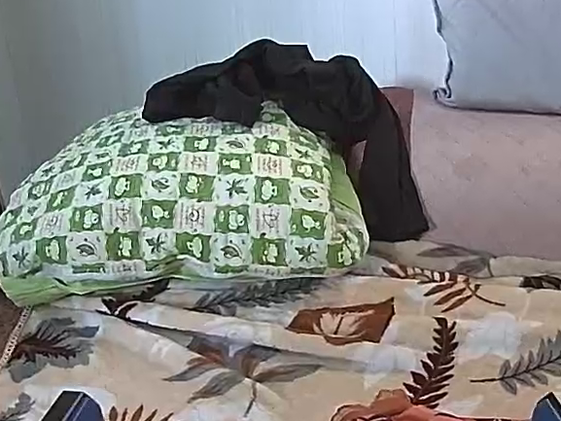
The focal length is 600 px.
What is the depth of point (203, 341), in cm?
71.1
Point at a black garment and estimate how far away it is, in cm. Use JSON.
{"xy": [328, 95], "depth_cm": 86.5}
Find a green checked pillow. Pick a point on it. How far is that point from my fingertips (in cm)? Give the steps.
Where the fingertips would meet: at (310, 389), depth ≈ 13.1 cm
Green checked pillow: at (139, 201), depth ≈ 73.6 cm
Forward = object depth − fingertip depth = 73.6 − 13.1 = 60.5 cm
Right of the fingertips ≈ -21.9 cm
Down from the fingertips ≈ -7.7 cm
Straight-line distance = √(forward² + right² + down²) = √(60.5² + (-21.9)² + (-7.7)²) = 64.8 cm
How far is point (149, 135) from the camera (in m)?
0.81
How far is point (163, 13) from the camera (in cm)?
109.7
